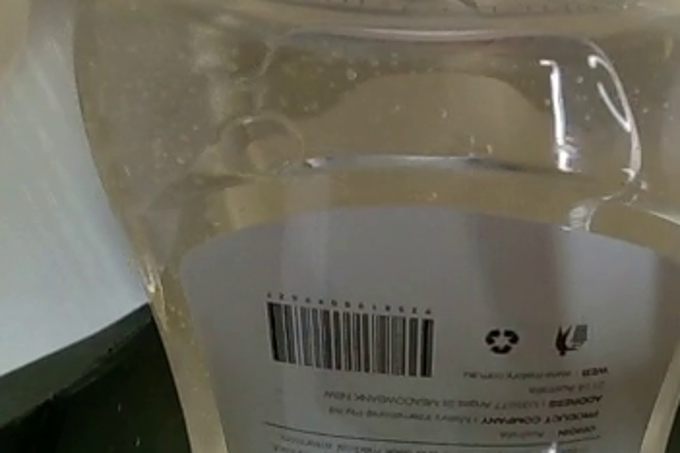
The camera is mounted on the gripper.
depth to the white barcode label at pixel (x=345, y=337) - 9 cm
